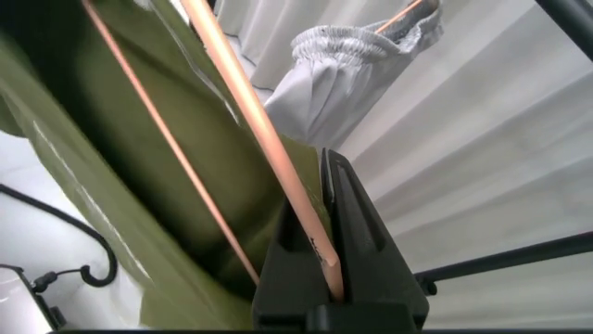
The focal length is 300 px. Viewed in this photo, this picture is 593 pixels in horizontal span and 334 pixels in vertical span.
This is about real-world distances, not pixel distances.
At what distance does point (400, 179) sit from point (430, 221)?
0.200m

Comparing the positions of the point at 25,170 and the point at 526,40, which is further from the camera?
the point at 25,170

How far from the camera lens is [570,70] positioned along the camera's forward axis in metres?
0.715

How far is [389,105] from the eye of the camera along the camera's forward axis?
113.0cm

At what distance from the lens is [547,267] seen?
91.6 centimetres

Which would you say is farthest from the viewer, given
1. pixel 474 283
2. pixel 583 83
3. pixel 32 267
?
pixel 474 283

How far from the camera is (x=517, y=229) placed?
95.0cm

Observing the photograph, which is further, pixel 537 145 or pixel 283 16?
pixel 283 16

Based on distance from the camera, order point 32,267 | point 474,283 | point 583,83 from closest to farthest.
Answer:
point 583,83
point 32,267
point 474,283

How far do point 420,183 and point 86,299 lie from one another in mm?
1177

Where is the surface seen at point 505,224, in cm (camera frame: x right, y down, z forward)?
(69.9, 18.4, 97.2)

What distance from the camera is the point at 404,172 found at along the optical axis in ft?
3.778

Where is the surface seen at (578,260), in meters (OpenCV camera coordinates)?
(0.822, 0.262, 0.846)

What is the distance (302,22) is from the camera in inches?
50.99

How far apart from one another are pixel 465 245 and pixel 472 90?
0.576 m

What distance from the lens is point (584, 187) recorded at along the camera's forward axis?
786 mm

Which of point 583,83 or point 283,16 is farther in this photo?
point 283,16

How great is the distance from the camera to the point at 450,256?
1171mm

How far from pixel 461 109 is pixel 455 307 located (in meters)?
0.856

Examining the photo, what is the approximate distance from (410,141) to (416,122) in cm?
7.6

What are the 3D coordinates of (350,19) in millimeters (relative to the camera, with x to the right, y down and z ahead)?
(218, -566, 1128)

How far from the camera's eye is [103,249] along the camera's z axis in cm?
96.7

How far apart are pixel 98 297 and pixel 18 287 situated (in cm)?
28.5
